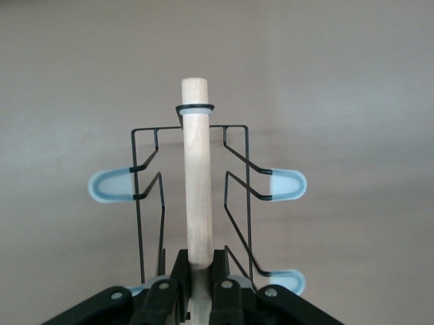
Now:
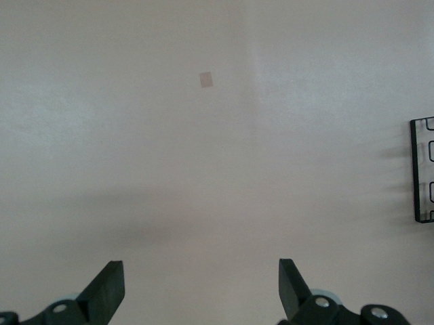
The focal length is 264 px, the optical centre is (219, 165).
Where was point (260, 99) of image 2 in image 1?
[292, 158]
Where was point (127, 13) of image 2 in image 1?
[123, 62]
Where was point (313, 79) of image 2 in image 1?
[361, 129]
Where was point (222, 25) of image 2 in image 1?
[241, 68]
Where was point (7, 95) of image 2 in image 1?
out of view
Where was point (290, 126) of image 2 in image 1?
[333, 191]
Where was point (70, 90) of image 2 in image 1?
[60, 157]
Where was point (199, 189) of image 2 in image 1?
hidden
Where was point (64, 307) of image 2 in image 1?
on the gripper
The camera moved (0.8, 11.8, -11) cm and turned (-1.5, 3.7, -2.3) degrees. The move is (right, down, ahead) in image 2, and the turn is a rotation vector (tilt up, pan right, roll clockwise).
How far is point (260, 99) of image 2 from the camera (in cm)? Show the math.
Match in image 1: (292, 158)
Lens distortion: small
With the camera's turn undone = (292, 158) rotated by (1.5, -3.7, 2.3) degrees = (274, 154)
Disparity in y = 154 − 99 = 55 px
Pixels from centre = 154 − 165 = -11 px
Depth = (focal length × move down − pixels from centre × move ahead) / disparity = (264 × 11.8 − (-11) × (-11)) / 55 = (3115.2 − 121) / 55 = 2994.2 / 55 = 54.4 cm
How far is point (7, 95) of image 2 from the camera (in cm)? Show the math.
Match in image 1: out of view, so can't triangulate
Estimated depth ≈ 53.4 cm
